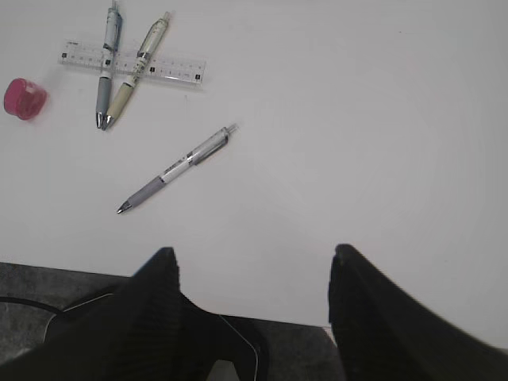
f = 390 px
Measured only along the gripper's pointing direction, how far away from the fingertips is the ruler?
about 0.328 metres
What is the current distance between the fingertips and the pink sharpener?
about 0.384 metres
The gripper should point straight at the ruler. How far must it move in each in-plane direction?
left: 0.071 metres / up: 0.002 metres
